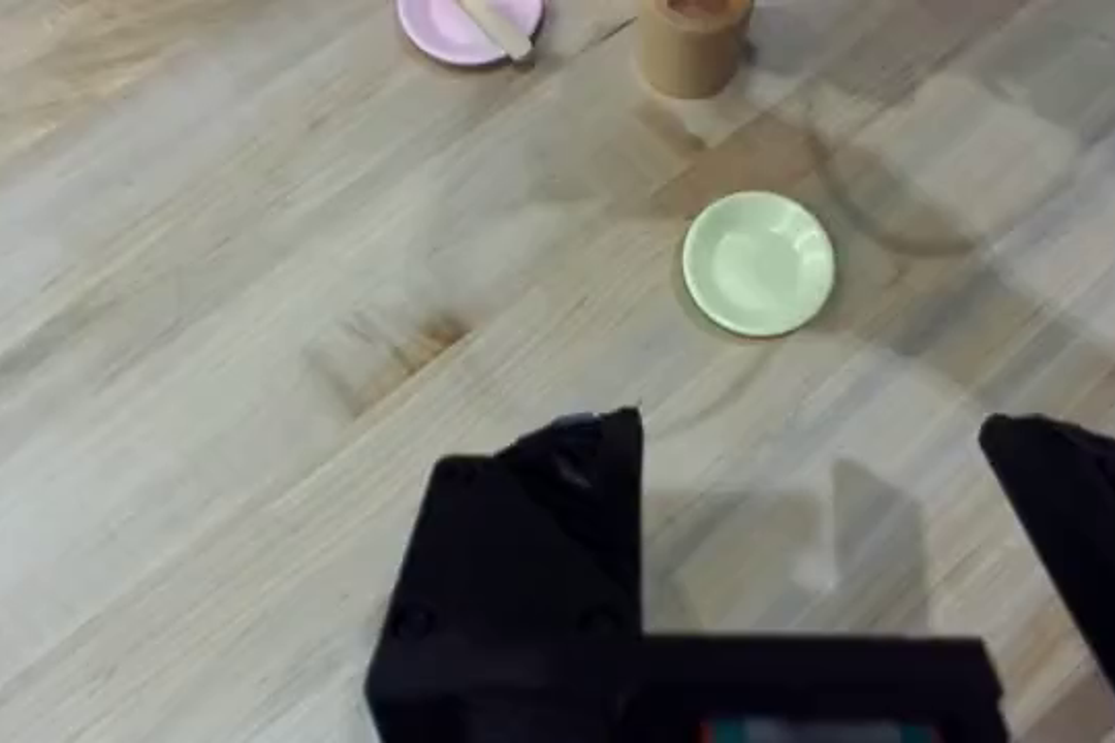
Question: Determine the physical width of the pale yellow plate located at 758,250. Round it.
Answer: 3 in

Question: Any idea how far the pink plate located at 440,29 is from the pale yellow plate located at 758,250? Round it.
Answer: 9 in

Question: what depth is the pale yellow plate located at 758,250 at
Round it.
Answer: 16 in

